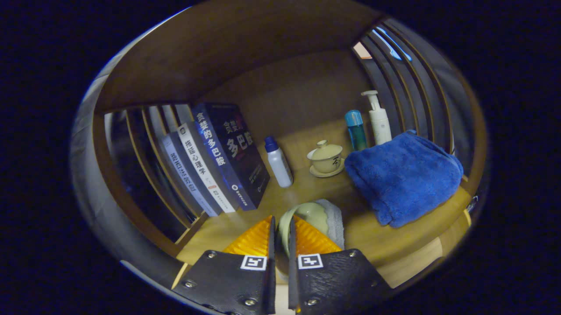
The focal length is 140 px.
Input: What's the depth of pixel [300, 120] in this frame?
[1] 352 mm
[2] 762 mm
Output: 1
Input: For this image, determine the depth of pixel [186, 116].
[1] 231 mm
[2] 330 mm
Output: 2
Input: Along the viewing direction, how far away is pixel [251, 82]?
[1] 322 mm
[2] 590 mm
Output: 1
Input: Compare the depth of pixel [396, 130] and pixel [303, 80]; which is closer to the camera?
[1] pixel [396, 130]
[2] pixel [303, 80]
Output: 1
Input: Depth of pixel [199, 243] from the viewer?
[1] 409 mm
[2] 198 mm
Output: 2
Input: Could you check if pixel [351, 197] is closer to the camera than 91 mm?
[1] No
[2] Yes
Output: 1
